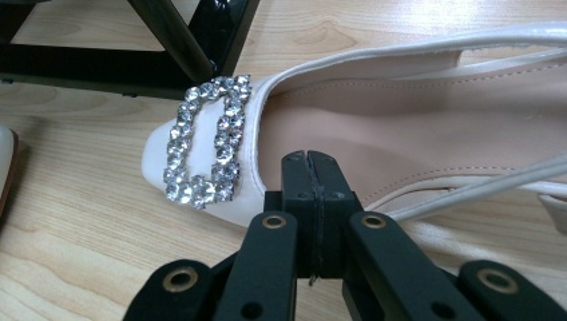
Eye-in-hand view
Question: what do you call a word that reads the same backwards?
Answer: a palindrome

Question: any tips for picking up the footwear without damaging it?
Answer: Grip it gently by the side wall and keep the jaws off the stone decoration.

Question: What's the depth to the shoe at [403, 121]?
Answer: roughly 14.2cm

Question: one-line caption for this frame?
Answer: A black gripper over a light-colored shoe with a rhinestone ornament, on a wood-grain surface.

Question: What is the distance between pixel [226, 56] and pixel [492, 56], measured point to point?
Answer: roughly 15.0cm

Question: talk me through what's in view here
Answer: A pale, shiny flat shoe with a sparkly buckle-shaped ornament on the toe lies on a light wood-grain surface. The black gripper jaws come up from the bottom edge and sit over the shoe, closed together. There's a black metal frame at the top left and part of a pale rounded item at the left edge.

